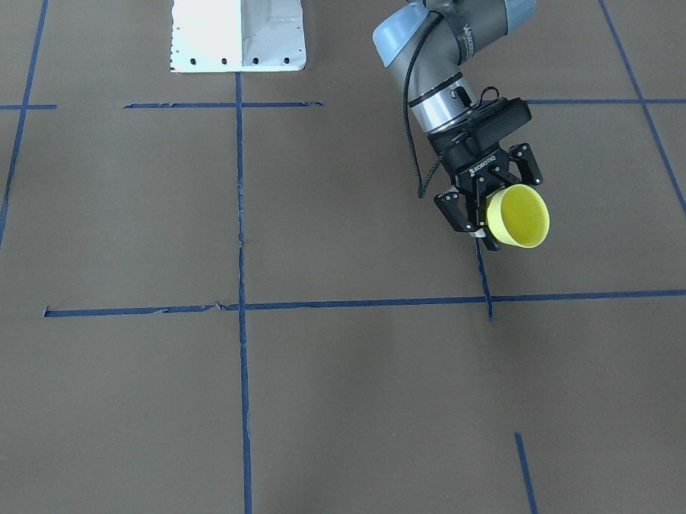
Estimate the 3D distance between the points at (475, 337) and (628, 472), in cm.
27.4
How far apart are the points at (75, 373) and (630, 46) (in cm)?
125.3
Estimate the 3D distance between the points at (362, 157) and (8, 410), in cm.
70.5
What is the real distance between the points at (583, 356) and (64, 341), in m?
0.80
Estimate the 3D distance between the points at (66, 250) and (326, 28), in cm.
67.7
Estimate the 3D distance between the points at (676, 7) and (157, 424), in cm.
138.1
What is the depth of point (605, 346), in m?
0.84
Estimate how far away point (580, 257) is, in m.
0.89
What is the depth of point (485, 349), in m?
0.82
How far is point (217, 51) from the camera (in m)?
1.03
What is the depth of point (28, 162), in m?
0.93
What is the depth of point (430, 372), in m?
0.81
